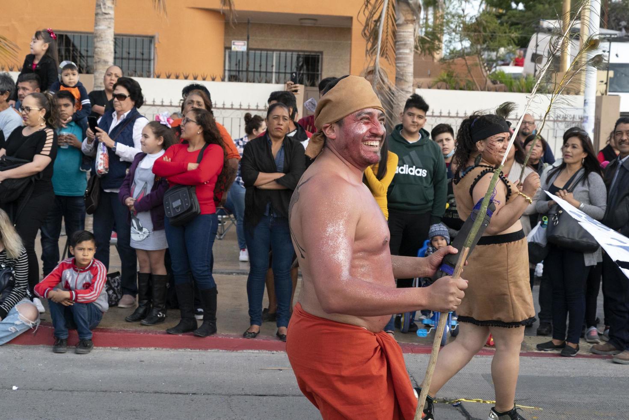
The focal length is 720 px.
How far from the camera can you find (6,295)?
21.0ft

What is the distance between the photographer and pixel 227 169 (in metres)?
6.62

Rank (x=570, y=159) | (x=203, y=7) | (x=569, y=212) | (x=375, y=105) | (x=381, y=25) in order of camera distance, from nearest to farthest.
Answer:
1. (x=375, y=105)
2. (x=569, y=212)
3. (x=570, y=159)
4. (x=381, y=25)
5. (x=203, y=7)

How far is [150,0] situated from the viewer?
18.1 metres

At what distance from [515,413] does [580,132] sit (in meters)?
3.05

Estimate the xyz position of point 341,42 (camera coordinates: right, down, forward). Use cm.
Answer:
(74, -462, 1977)

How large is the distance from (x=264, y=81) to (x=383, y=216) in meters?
16.6

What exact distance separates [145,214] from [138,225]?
0.43ft

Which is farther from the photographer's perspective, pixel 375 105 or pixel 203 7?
pixel 203 7

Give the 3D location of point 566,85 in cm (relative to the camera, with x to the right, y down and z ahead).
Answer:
(127, -63, 360)

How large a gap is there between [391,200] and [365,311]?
14.2 feet

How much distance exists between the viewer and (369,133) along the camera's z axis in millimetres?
2947

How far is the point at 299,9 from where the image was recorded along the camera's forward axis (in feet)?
60.7

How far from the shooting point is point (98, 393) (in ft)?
17.2

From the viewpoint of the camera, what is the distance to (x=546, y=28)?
13.7 feet

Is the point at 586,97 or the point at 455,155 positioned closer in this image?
the point at 455,155

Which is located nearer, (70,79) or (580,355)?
(580,355)

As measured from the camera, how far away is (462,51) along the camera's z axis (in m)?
24.5

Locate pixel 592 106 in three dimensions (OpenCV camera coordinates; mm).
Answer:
(4761, -1760, 12234)

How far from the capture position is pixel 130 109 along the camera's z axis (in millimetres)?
7352

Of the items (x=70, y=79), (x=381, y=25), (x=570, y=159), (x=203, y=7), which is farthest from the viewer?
(x=203, y=7)

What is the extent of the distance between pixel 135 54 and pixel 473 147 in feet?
51.0

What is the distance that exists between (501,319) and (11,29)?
16903 mm
